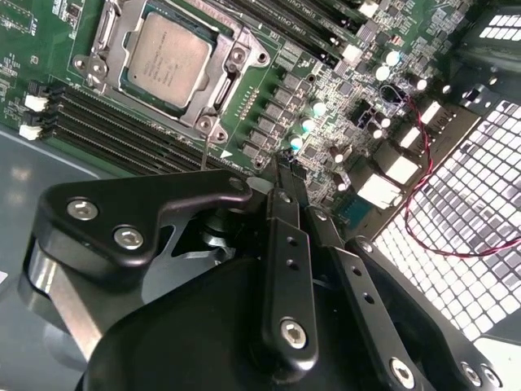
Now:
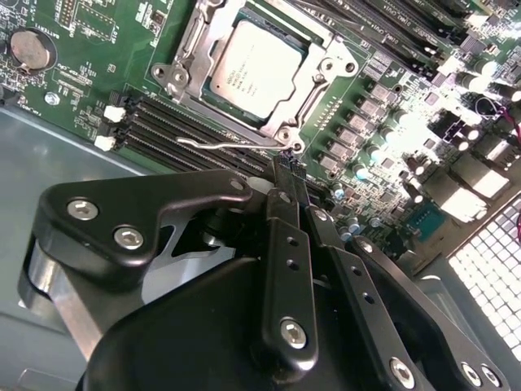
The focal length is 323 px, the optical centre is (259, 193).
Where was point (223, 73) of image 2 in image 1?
[139, 64]
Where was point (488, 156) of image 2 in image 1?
[401, 144]
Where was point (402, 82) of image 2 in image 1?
[315, 72]
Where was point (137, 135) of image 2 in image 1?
[66, 126]
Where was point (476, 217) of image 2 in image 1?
[393, 203]
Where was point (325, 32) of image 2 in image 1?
[233, 24]
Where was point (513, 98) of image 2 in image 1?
[418, 87]
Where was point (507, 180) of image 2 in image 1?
[419, 166]
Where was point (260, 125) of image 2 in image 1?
[180, 115]
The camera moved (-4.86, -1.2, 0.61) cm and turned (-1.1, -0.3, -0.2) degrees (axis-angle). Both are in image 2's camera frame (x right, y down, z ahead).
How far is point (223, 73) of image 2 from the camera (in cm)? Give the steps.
In image 1: (139, 64)
Lens distortion: small
Corrected for the turn = (139, 64) rotated by (1.1, 0.3, 0.2) degrees = (140, 57)
Shift in x = 140 - 223 = -83 px
Pixels from centre = 140 - 259 = -119 px
Depth = (focal length · move right - pixels from centre · move ahead) / shift = (323 · (-4.86) - (-119) · 0.61) / (-83) = (-1569.78 - (-72.59)) / (-83) = -1497.19 / (-83) = 18.0 cm
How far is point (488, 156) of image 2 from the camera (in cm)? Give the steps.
In image 1: (401, 144)
Lens distortion: small
Corrected for the turn = (401, 144) rotated by (1.1, 0.3, 0.2) degrees = (404, 138)
Shift in x = 404 - 488 = -84 px
Pixels from centre = 404 - 259 = 145 px
Depth = (focal length · move right - pixels from centre · move ahead) / shift = (323 · (-4.86) - 145 · 0.61) / (-84) = (-1569.78 - 88.45) / (-84) = -1658.23 / (-84) = 19.7 cm
